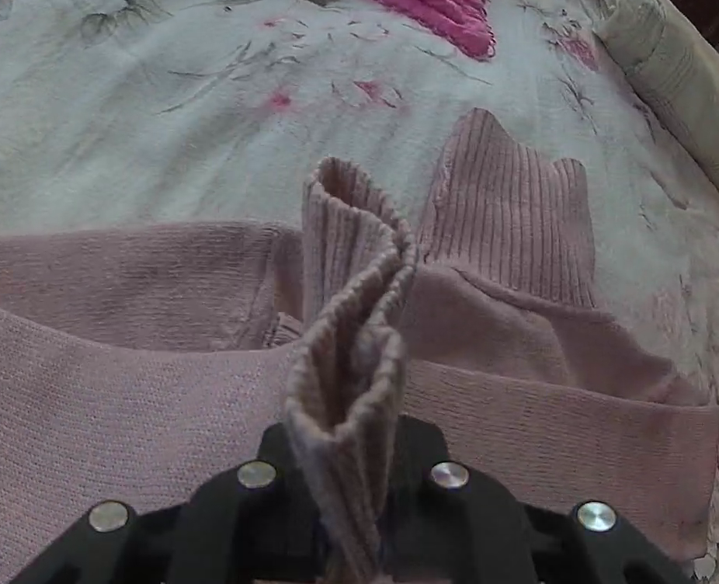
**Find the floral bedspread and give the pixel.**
[53, 69]

